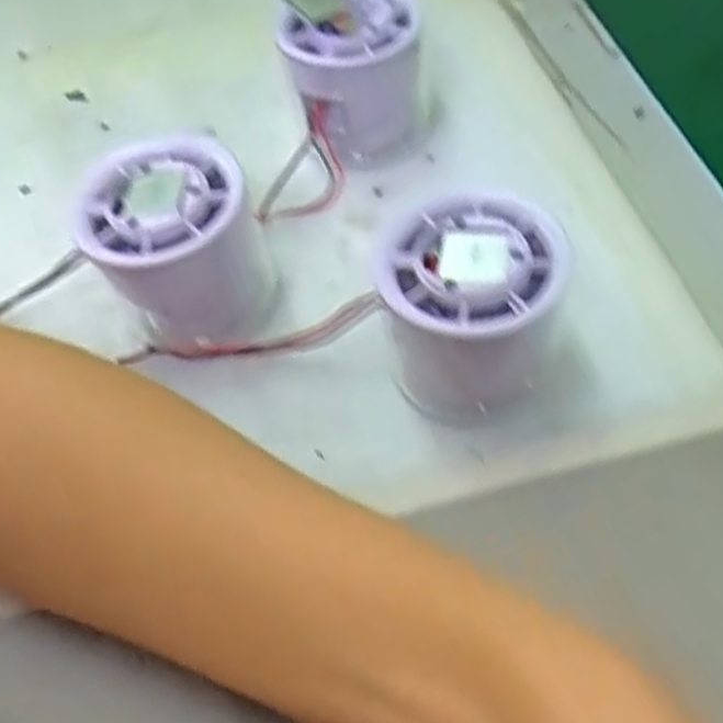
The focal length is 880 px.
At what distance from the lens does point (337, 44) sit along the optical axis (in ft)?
1.079

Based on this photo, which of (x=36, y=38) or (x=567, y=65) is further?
(x=36, y=38)

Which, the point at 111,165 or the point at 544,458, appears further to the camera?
the point at 111,165

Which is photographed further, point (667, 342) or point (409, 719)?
point (667, 342)

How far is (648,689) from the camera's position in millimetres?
162

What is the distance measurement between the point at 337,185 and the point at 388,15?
0.069 meters

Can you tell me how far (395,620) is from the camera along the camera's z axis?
7.16 inches

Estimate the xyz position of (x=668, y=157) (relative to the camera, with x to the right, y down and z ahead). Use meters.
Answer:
(0.129, -0.085, 0.363)

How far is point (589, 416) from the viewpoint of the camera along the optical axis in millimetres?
278

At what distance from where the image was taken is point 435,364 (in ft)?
0.963

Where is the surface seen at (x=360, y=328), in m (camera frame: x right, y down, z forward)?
(0.000, -0.011, 0.295)

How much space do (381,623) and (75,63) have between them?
13.96 inches

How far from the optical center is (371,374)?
0.977ft

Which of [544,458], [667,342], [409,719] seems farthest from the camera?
[667,342]

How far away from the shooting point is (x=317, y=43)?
0.331 m

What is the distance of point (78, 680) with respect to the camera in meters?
0.253

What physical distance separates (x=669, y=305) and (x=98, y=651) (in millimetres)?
225

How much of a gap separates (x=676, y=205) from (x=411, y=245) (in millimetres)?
142

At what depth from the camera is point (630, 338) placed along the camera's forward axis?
300 millimetres

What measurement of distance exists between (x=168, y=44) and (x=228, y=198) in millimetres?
194

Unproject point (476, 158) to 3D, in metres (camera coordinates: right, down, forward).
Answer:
(0.048, -0.085, 0.366)

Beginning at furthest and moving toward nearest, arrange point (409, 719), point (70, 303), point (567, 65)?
1. point (567, 65)
2. point (70, 303)
3. point (409, 719)

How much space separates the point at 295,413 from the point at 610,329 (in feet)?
0.369
